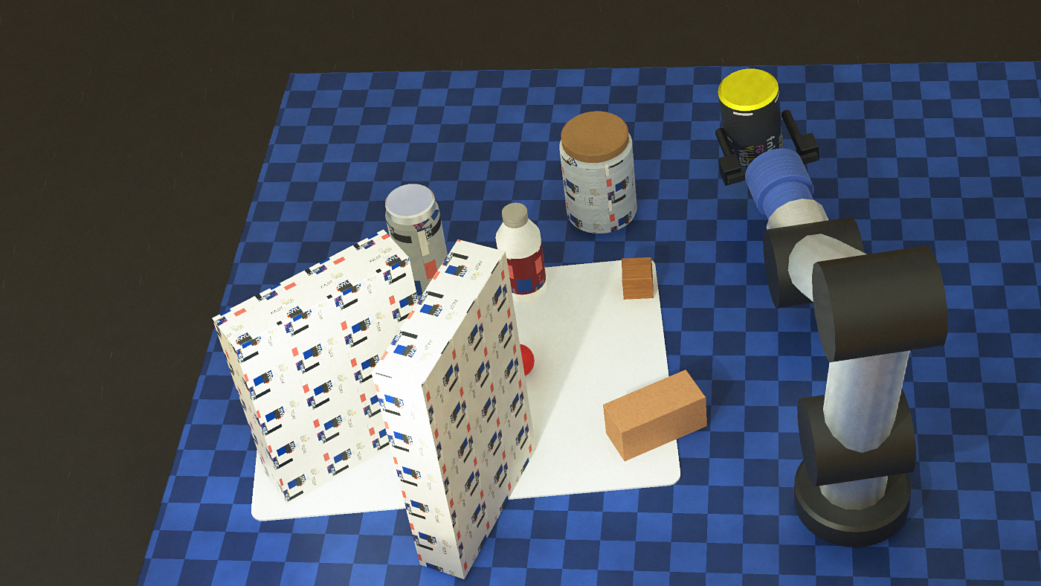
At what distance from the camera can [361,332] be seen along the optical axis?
5.915 ft

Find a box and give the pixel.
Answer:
[655,415]

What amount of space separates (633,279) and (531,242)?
0.132 m

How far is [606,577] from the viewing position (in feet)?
5.891

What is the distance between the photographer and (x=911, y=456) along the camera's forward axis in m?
1.708

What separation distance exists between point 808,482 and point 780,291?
238 millimetres

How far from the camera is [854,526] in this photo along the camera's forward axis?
5.793 ft

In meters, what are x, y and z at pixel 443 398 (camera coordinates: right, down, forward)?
(-0.074, 0.101, 1.636)

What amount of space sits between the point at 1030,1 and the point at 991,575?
7.743 ft

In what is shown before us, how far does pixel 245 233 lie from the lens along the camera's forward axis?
2.220 meters

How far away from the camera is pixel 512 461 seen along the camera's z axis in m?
1.858

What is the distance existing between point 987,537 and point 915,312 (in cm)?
39.9

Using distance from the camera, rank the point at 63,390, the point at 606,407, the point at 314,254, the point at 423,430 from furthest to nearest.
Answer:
1. the point at 63,390
2. the point at 314,254
3. the point at 606,407
4. the point at 423,430

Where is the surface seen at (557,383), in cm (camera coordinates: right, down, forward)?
(4.3, 10.5, 198.4)

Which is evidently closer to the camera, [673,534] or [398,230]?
[673,534]

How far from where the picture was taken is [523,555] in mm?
1825

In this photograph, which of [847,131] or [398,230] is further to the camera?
[847,131]

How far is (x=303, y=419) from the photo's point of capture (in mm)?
1832
